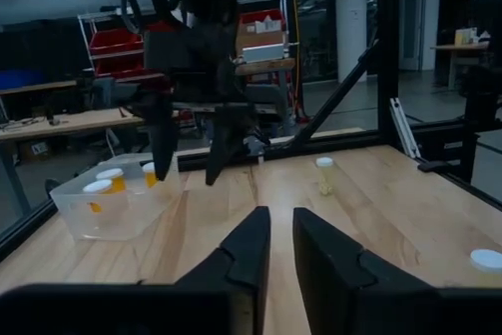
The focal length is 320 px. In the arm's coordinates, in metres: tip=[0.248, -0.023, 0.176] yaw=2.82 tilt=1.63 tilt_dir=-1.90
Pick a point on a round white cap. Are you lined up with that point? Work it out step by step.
Round white cap: at (490, 261)
Spot straight below the gripper: below the image
Offset right in the image ~ 0.170 m
Offset up in the image ~ 0.134 m
Image right, in the arm's axes = (cos(yaw), sin(yaw)) = (cos(2.82), sin(2.82)) = (-0.949, 0.316)
Image up, in the arm's axes = (-sin(yaw), cos(yaw)) = (-0.316, -0.949)
Move = offset right * image right + offset up * image up = 0.170 * (-0.949, 0.316) + 0.134 * (-0.316, -0.949) = (-0.204, -0.073) m
New position = tip + move = (0.248, -0.023) + (-0.204, -0.073) = (0.044, -0.096) m
Distance to move = sqrt((-0.204)**2 + (-0.073)**2) = 0.217 m
Lined up (within 0.02 m)? 0.217 >= 0.02, so no
